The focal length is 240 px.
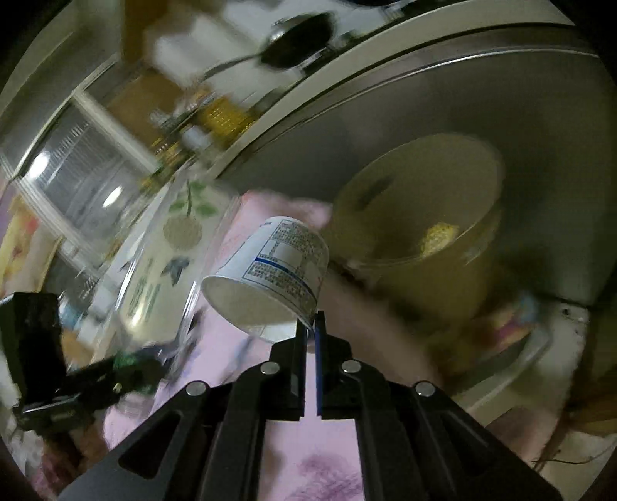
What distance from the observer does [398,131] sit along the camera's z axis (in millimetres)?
391

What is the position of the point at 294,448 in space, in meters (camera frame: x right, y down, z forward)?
(-0.013, 0.133, 0.132)

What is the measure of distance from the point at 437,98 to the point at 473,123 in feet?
0.240

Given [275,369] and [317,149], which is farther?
[317,149]

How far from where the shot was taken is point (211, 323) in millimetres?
307

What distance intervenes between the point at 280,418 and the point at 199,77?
139.3 centimetres

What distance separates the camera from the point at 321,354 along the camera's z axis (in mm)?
90

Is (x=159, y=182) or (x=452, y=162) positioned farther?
(x=159, y=182)

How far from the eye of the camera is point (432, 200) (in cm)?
28.8

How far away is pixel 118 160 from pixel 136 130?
8.71 inches

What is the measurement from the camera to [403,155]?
297mm

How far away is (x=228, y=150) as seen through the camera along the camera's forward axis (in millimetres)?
798

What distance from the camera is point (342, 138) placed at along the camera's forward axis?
1.653ft

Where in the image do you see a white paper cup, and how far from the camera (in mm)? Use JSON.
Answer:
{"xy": [276, 274], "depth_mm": 119}

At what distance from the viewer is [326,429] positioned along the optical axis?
0.424 ft

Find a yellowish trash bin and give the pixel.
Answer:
[420, 231]

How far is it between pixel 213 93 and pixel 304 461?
1.211 meters

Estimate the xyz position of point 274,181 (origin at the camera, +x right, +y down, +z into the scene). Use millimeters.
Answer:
(-145, -322, 895)

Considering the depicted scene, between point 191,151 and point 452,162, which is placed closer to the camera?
point 452,162
